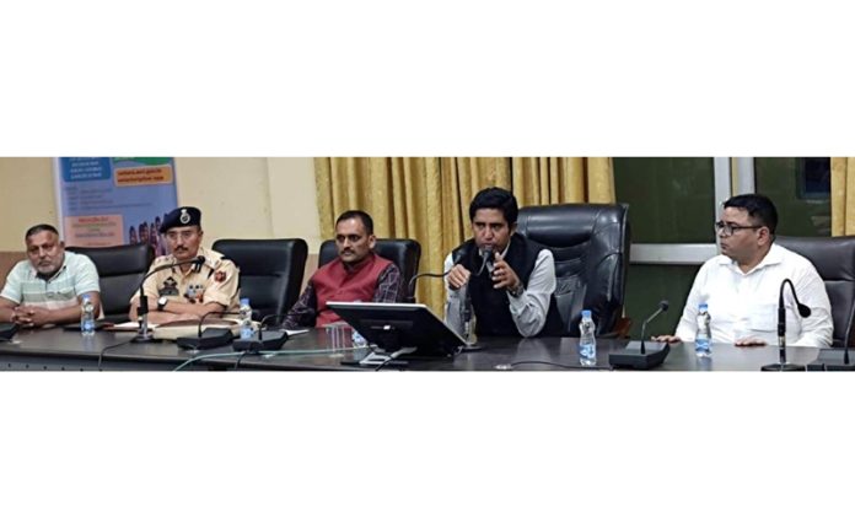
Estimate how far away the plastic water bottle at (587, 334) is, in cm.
319.8
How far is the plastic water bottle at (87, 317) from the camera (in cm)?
420.7
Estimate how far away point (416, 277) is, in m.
4.287
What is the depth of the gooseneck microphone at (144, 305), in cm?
395.5
